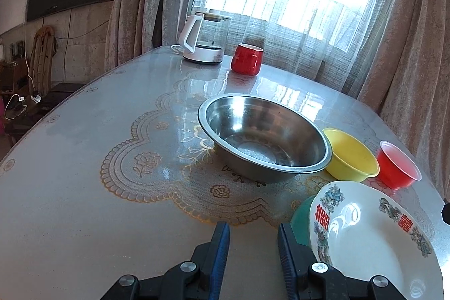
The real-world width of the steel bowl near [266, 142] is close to 0.155 meters.
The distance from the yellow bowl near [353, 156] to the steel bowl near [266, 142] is 0.167 meters.
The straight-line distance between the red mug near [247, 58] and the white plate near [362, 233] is 0.525 meters.
